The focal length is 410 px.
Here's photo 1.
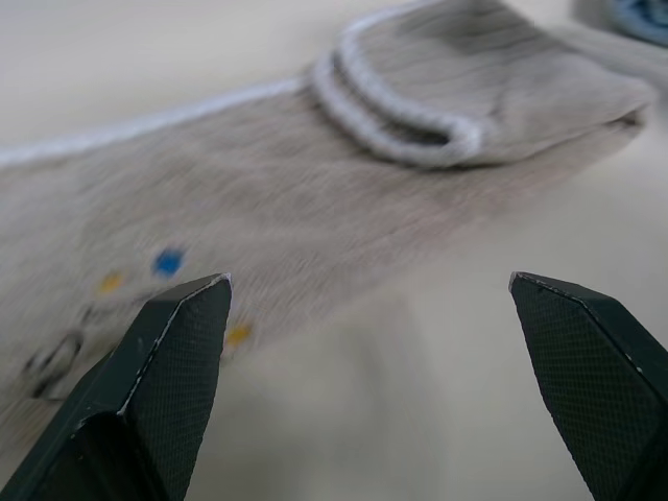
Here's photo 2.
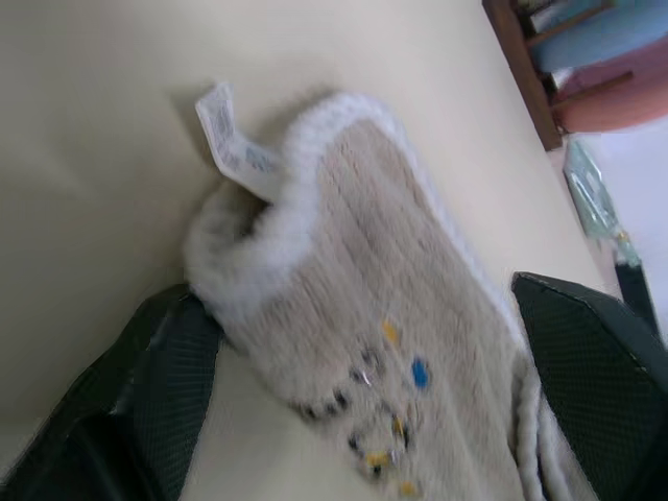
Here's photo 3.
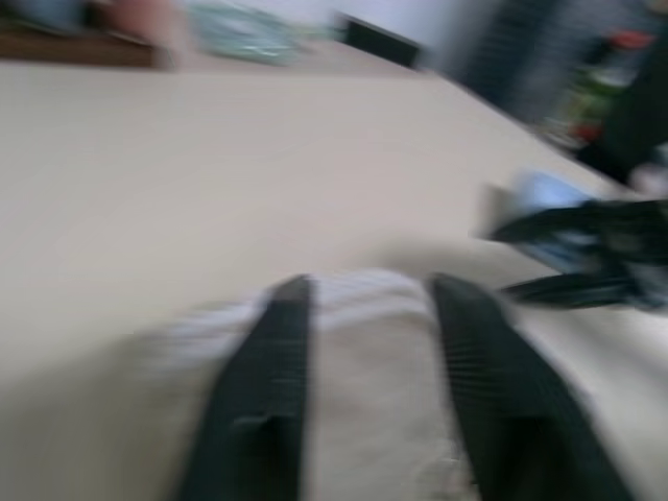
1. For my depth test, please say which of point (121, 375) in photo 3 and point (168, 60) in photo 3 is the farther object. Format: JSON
{"value": "point (168, 60) in photo 3"}
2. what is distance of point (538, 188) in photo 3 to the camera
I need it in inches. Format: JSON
{"value_in": 15.5}
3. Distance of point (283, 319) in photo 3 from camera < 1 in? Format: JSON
{"value": false}
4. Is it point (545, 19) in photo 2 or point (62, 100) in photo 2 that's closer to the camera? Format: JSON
{"value": "point (62, 100) in photo 2"}
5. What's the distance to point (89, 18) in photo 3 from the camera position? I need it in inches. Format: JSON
{"value_in": 14.6}
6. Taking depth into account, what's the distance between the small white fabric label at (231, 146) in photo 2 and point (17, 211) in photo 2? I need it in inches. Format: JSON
{"value_in": 1.8}
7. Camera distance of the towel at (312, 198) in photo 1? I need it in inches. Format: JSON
{"value_in": 6.4}
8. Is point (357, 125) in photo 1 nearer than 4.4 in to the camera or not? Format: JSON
{"value": false}
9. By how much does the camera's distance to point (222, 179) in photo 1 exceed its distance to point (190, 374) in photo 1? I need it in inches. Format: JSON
{"value_in": 3.4}
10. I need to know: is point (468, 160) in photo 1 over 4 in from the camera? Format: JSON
{"value": true}
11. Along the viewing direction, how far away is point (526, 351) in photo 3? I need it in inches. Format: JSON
{"value_in": 2.7}
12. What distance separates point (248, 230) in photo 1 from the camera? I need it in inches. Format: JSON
{"value_in": 5.8}
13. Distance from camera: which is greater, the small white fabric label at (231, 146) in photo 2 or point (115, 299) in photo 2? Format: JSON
{"value": "small white fabric label at (231, 146) in photo 2"}
